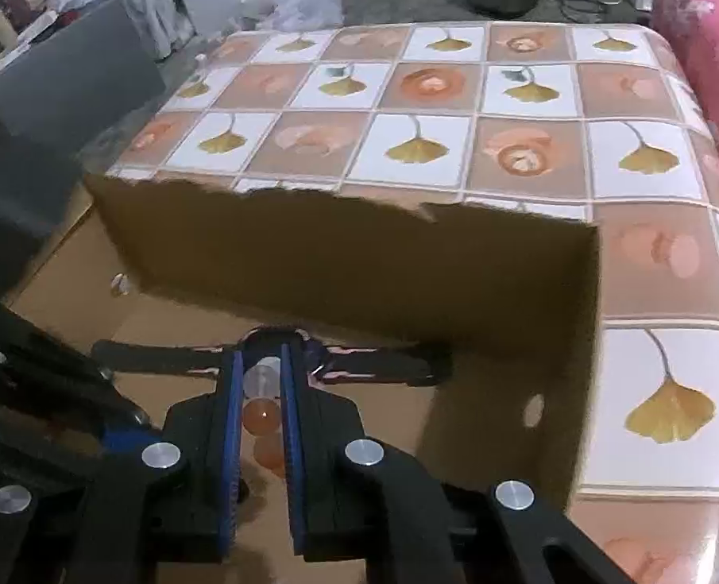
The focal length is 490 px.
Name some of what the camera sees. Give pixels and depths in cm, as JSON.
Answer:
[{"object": "tiled ginkgo-leaf cover", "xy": [431, 115], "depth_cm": 41.4}]

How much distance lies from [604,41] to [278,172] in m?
0.385

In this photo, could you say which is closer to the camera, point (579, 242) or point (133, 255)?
point (579, 242)

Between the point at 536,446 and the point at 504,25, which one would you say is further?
the point at 504,25

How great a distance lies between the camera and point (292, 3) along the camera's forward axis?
153.5 cm

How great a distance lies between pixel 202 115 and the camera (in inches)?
19.17

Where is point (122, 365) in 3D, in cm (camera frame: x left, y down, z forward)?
(15.8, 5.3, 30.2)

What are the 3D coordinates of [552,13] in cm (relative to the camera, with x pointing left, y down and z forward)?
(-72.6, -92.2, 141.3)

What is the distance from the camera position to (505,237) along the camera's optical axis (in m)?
0.192

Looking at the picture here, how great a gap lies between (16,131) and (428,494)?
5.338 ft

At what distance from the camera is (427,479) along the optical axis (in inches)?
3.06

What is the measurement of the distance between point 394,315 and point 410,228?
0.228ft

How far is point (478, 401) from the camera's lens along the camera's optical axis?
25.6cm

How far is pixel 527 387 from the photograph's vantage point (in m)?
0.255

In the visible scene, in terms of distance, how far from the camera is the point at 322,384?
276 mm

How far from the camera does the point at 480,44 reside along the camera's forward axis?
0.483m

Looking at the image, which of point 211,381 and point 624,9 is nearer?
point 211,381

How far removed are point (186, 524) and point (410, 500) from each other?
0.035 meters
